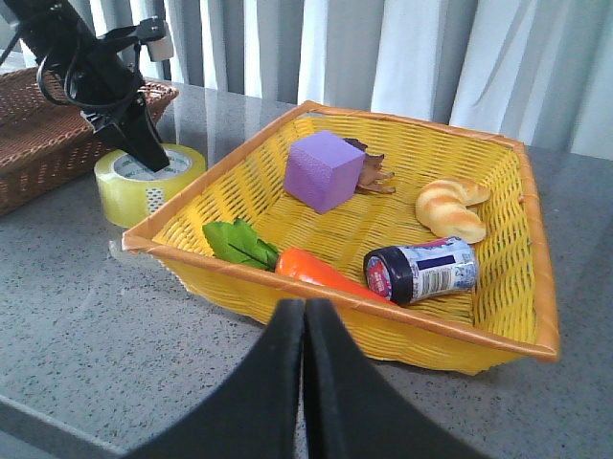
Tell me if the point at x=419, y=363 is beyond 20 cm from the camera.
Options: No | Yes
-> Yes
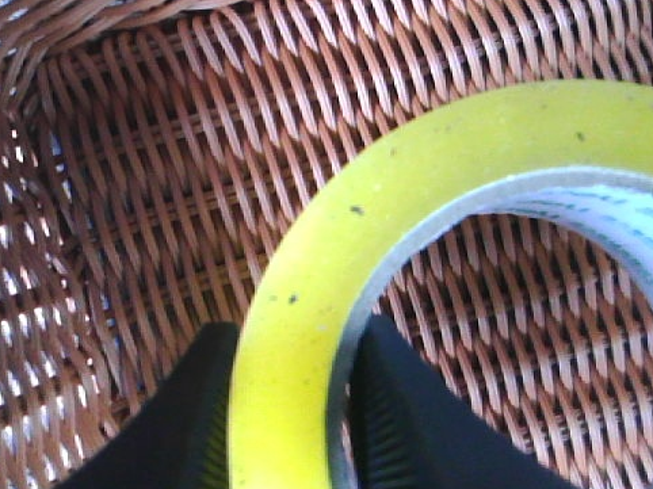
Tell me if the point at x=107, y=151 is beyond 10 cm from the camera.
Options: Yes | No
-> Yes
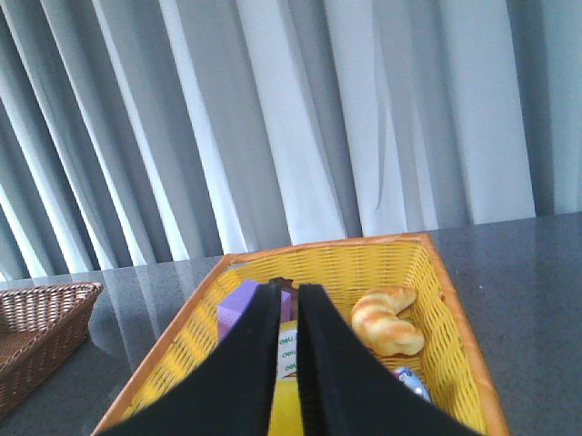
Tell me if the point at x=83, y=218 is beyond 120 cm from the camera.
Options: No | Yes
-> No
